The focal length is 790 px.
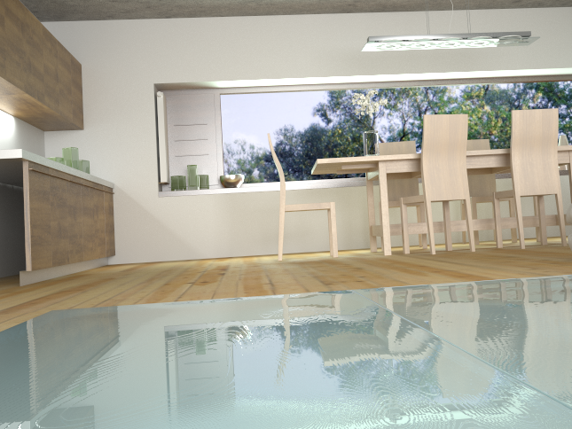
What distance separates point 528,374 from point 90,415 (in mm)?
655

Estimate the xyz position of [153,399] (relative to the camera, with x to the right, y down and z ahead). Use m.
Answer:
(-0.20, 0.28, 1.23)

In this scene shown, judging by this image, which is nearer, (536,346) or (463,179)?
(536,346)

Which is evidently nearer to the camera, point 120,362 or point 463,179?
point 120,362

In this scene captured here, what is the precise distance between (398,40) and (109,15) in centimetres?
303

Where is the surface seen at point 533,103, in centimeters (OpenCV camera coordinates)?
(276, -124, 859)

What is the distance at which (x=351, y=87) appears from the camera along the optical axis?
8.45 metres

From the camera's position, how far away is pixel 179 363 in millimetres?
1544

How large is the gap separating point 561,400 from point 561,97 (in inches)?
323

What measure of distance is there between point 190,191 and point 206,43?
1.52 metres

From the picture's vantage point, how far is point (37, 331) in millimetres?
2267

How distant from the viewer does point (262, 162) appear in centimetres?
842

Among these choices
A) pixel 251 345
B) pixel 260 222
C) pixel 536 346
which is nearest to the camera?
pixel 536 346

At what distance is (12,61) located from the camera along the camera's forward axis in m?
5.49

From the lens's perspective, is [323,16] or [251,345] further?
[323,16]

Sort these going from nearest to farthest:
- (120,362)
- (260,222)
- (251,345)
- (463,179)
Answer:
(120,362), (251,345), (463,179), (260,222)

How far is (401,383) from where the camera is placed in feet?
3.98

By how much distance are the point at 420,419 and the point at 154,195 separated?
7.10 m

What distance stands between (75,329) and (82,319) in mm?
272

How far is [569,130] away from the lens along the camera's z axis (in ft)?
28.2

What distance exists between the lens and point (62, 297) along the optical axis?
11.9 ft

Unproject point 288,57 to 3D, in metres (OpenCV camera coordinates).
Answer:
(0.03, -1.62, 8.02)

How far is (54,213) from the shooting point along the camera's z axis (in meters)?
5.43
